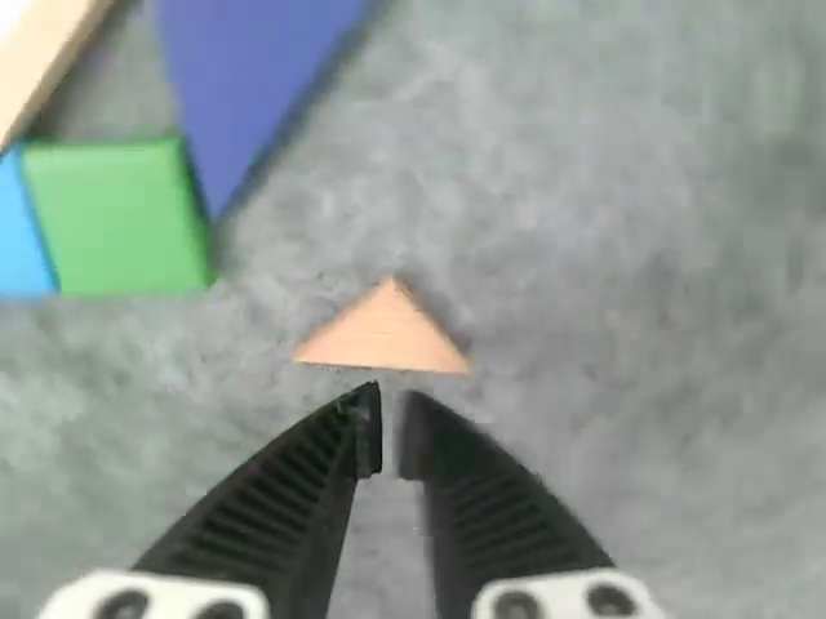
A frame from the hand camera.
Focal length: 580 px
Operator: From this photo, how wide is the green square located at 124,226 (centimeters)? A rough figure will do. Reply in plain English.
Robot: Edge to edge, the green square located at 124,226 spans 4 centimeters.
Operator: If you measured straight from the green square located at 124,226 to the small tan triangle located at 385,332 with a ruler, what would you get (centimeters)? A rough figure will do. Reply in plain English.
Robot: The segment joining the green square located at 124,226 and the small tan triangle located at 385,332 has a length of 7 centimeters.
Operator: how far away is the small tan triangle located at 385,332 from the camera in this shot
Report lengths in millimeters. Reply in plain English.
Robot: The small tan triangle located at 385,332 sits 154 millimeters from the camera.
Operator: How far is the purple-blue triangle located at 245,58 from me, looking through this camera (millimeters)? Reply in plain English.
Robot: The purple-blue triangle located at 245,58 has a depth from the camera of 124 millimeters.
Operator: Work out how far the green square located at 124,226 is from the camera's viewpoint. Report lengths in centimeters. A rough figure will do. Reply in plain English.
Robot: The z-distance from the camera to the green square located at 124,226 is 14 centimeters.
